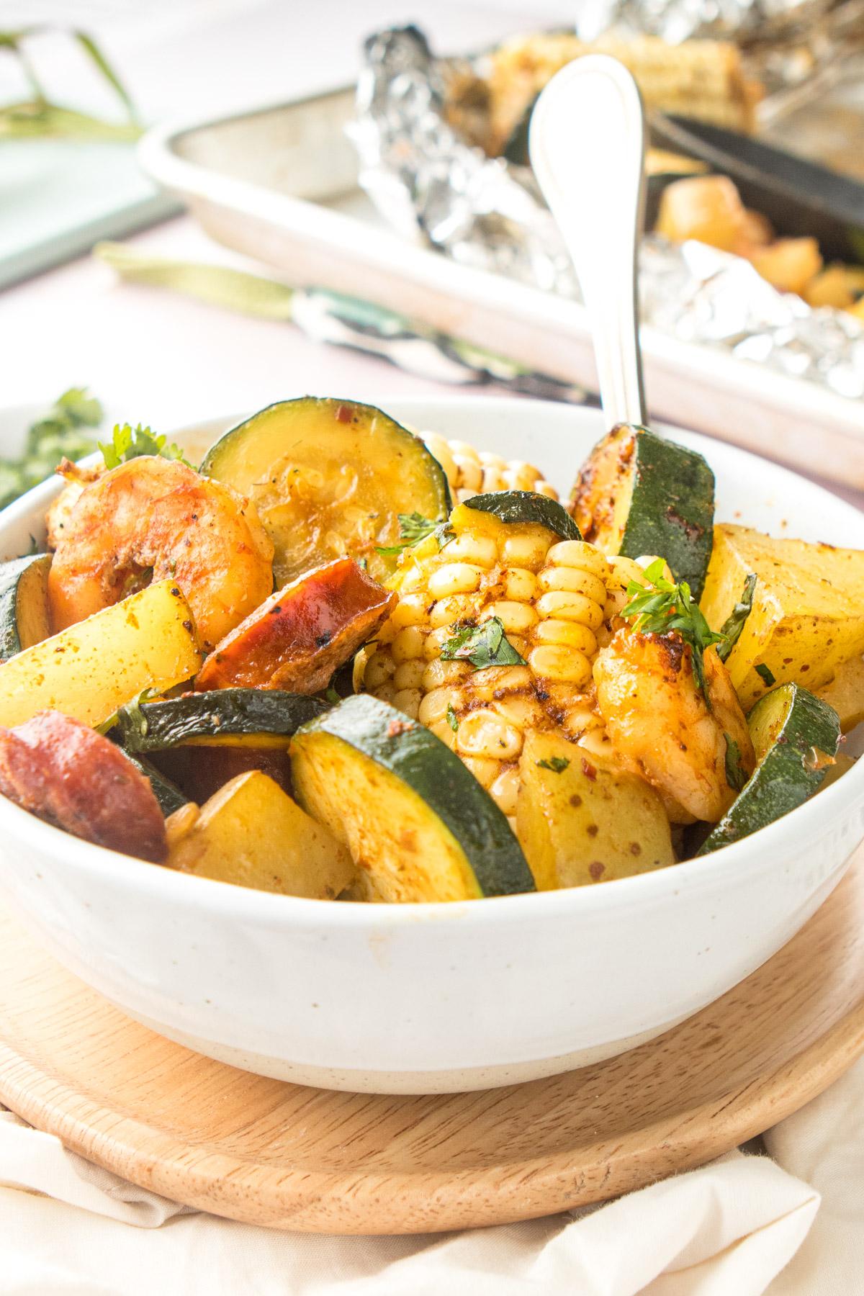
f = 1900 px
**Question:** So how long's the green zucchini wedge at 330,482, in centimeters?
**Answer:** About 4.8 cm.

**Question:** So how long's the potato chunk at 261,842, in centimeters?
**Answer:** About 3.1 cm.

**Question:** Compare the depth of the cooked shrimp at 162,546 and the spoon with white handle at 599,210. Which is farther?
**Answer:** The spoon with white handle is more distant.

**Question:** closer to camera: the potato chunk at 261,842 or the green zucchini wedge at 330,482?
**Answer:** I'd say the potato chunk.

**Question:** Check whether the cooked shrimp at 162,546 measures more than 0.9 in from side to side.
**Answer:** yes

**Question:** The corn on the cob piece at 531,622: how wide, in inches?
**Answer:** Probably around 1.8 in.

